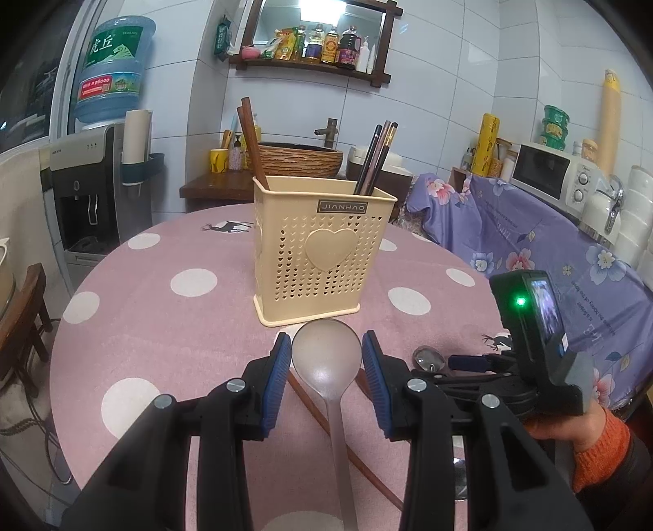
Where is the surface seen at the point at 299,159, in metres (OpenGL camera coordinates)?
(-0.092, 0.380, -0.770)

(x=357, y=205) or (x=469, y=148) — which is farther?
(x=469, y=148)

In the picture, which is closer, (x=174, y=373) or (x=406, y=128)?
(x=174, y=373)

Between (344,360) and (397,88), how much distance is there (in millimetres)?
1359

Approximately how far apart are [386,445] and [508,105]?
1.643 m

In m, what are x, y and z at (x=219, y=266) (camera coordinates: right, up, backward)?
(-0.168, 0.012, -0.366)

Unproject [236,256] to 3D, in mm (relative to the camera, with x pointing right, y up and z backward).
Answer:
(-150, 29, -398)

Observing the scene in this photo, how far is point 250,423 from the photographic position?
6.2 cm

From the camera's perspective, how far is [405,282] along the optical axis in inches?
16.31

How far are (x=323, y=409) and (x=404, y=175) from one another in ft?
2.554

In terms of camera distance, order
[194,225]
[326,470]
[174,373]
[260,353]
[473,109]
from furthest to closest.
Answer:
[473,109], [194,225], [260,353], [174,373], [326,470]

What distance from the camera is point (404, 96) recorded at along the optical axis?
3.322ft

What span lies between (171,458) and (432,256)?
0.576m

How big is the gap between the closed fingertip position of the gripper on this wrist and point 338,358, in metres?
0.016

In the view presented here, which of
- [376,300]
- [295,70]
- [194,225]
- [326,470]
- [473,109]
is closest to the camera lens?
[326,470]

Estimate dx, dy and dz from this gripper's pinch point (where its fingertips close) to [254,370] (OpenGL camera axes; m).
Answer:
(-0.027, -0.002, 0.043)

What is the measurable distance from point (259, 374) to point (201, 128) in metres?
1.050

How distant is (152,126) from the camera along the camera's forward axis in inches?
24.85

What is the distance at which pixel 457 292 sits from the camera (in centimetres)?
42.0

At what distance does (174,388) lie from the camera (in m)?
0.183

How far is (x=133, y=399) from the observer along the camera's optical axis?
0.156 meters

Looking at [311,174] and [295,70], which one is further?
[295,70]

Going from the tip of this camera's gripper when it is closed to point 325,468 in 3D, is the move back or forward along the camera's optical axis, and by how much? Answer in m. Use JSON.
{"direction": "forward", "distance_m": 0.022}

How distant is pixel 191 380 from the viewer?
0.641 feet

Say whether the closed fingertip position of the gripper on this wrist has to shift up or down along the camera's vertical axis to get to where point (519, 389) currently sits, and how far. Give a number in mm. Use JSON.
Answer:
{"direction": "down", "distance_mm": 39}

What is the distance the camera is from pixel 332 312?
31.0cm

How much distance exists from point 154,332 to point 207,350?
73 millimetres
